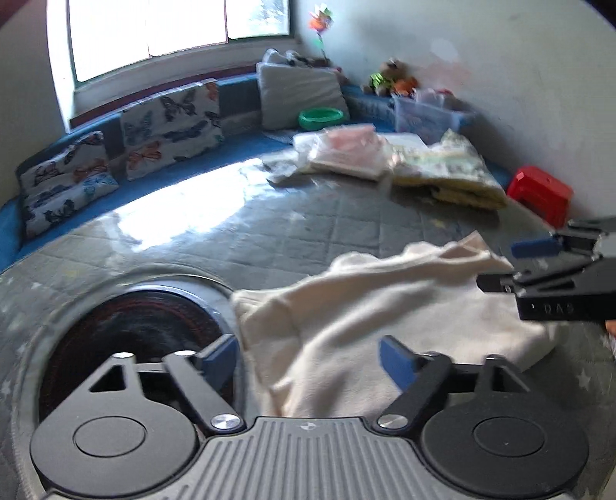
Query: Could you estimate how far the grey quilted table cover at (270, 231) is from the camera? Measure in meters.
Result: Its depth is about 0.336 m.
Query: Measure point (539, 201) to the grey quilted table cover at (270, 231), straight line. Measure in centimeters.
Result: About 118.9 cm.
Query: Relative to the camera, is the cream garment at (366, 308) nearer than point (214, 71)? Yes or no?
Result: Yes.
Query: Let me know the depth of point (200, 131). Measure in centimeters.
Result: The camera is 141.2 cm from point (200, 131).
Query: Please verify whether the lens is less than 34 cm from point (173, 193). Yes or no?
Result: No.
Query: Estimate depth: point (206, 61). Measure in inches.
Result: About 69.7 in from the camera.
